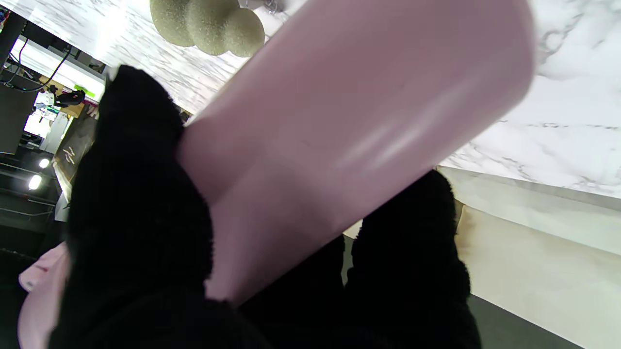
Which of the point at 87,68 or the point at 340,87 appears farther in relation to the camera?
the point at 87,68

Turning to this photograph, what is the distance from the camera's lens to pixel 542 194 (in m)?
0.419

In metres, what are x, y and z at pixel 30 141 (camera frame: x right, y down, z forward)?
(-3.795, -0.614, 3.602)

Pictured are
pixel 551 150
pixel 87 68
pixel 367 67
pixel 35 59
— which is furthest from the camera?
pixel 87 68

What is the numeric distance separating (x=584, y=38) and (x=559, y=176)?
203mm

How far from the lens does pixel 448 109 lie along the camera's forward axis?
0.072 meters

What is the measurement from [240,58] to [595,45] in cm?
32.4

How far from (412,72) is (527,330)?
52.9 cm

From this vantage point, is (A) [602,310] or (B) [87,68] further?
(B) [87,68]

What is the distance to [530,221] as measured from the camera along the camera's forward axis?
427 mm

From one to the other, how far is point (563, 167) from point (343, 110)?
1.029ft

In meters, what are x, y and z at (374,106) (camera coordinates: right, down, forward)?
(0.019, -0.021, 0.072)

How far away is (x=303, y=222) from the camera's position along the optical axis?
0.085 m

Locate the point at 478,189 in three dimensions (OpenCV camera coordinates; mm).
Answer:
(316, 8, 480)

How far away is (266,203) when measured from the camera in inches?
3.16

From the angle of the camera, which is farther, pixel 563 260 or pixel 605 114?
pixel 563 260

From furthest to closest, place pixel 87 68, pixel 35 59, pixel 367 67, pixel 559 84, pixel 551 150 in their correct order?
pixel 87 68 > pixel 35 59 > pixel 551 150 > pixel 559 84 > pixel 367 67

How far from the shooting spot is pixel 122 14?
35.8 centimetres

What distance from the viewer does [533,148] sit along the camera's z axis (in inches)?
10.01

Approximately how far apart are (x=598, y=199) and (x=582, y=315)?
169 millimetres

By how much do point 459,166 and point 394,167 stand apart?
34.7 cm

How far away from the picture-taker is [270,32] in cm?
25.6

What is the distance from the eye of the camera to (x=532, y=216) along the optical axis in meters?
0.425
